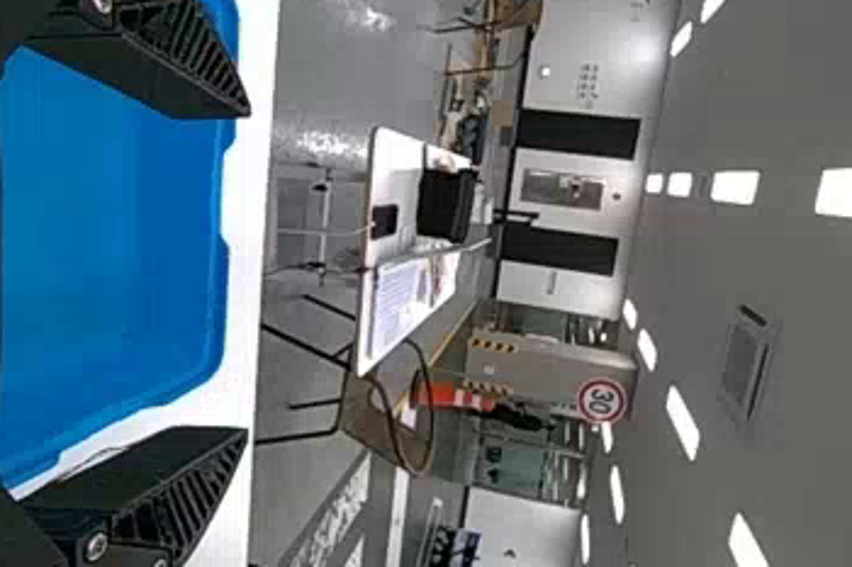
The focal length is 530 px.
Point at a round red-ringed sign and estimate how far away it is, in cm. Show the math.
Location: (602, 400)
Endpoints: (578, 401), (626, 401)
Size in pixels = 626 - 578 = 48 px
Real size ~ 44.2 cm
Depth = focal length * real size / size in pixels = 530 * 44.2 / 48 = 488.0 cm
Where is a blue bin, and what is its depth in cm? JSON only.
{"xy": [115, 249], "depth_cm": 43.1}
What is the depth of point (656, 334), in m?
7.197
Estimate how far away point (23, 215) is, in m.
0.348
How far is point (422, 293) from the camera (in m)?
1.753
